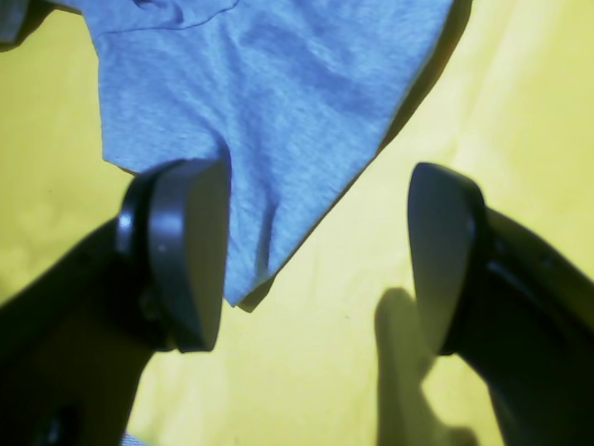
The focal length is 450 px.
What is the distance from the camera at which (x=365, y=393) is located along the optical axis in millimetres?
243

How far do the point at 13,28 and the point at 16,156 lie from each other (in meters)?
0.10

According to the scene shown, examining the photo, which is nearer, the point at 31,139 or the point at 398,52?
the point at 398,52

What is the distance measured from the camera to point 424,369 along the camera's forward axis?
0.24m

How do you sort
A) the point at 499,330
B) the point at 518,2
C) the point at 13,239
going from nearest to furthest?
the point at 499,330
the point at 518,2
the point at 13,239

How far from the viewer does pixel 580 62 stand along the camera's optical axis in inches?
8.96

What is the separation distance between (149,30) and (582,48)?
0.847ft

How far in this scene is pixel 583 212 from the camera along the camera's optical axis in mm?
221

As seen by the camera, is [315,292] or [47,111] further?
[47,111]

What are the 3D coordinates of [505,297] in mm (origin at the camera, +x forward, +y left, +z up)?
(77, -36, -13)

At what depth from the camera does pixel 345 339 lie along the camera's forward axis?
0.817 feet

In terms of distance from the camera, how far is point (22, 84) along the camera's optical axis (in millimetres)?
329

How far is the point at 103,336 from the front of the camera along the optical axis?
7.8 centimetres

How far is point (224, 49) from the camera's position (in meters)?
0.28

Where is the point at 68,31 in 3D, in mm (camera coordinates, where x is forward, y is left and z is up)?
(323, 161, 135)

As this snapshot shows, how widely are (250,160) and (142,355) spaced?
19.1cm

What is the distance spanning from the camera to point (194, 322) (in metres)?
0.09

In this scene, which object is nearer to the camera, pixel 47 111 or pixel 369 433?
pixel 369 433

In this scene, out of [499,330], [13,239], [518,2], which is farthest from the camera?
[13,239]

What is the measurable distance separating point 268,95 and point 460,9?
0.12 m

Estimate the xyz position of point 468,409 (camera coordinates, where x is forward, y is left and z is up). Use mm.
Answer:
(229, -88, -95)

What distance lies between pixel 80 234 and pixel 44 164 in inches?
2.31

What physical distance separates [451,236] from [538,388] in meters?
0.03
